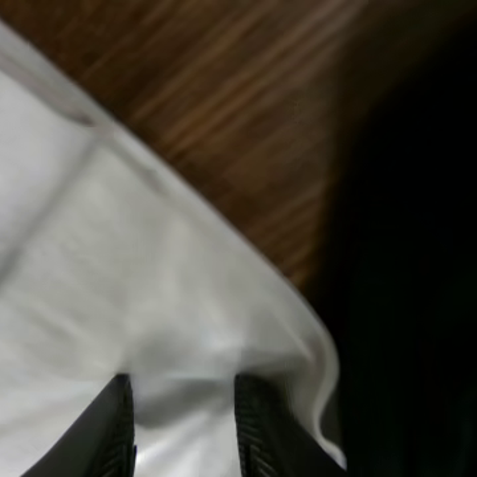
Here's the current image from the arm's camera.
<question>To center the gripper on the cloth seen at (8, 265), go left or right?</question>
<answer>left</answer>
